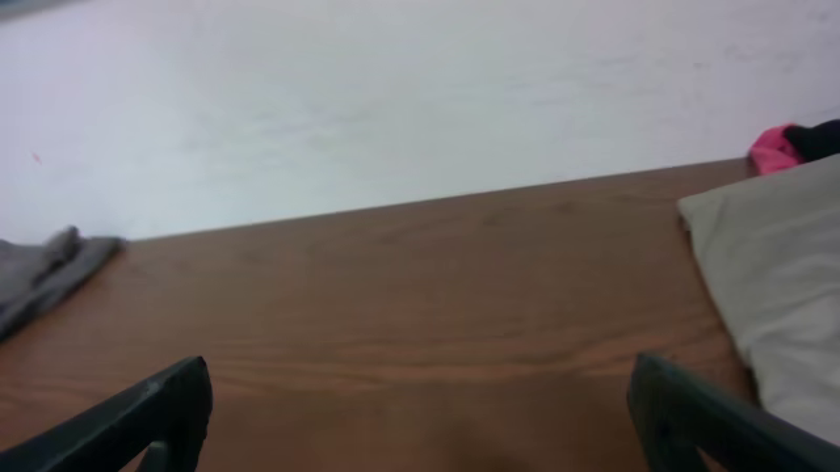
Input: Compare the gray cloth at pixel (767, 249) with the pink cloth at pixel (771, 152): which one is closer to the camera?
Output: Between the gray cloth at pixel (767, 249) and the pink cloth at pixel (771, 152), the one that comes first in depth is the gray cloth.
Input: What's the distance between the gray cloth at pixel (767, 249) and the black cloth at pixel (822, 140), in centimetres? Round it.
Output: Measured in 3D, the distance from the gray cloth at pixel (767, 249) to the black cloth at pixel (822, 140) is 22 cm.
